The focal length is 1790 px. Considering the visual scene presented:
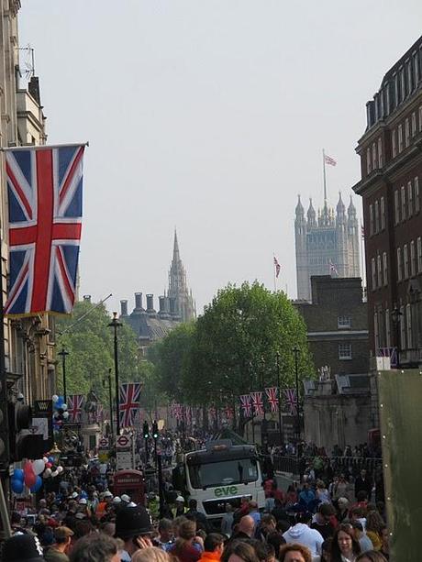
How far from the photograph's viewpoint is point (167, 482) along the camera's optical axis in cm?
6359

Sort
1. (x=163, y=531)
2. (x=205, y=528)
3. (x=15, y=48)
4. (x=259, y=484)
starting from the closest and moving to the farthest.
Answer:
1. (x=163, y=531)
2. (x=205, y=528)
3. (x=259, y=484)
4. (x=15, y=48)

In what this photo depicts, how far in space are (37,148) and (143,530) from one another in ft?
44.4

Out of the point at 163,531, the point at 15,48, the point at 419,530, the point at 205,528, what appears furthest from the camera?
the point at 15,48

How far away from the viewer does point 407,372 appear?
10.0m

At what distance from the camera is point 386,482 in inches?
383

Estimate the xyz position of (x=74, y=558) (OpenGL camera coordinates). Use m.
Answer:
(-0.76, -1.55, -10.02)

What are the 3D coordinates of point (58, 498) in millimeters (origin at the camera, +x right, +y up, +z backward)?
(-4197, -5974, -49281)

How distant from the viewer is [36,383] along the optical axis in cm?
6419

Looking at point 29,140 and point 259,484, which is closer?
point 259,484

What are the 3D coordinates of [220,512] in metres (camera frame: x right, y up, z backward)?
(0.24, -5.82, -45.12)

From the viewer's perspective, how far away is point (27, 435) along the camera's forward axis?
691 inches

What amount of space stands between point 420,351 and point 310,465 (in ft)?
25.6

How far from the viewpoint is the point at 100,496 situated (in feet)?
154

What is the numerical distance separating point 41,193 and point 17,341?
30749mm

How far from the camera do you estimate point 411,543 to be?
9.77 metres

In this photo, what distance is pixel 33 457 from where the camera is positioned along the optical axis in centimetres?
1753

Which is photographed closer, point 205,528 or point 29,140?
point 205,528

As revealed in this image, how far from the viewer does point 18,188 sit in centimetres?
2552

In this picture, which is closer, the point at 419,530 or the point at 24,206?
the point at 419,530

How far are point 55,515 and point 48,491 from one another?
21.4 m

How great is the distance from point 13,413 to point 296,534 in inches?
186

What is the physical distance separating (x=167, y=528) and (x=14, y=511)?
1622cm
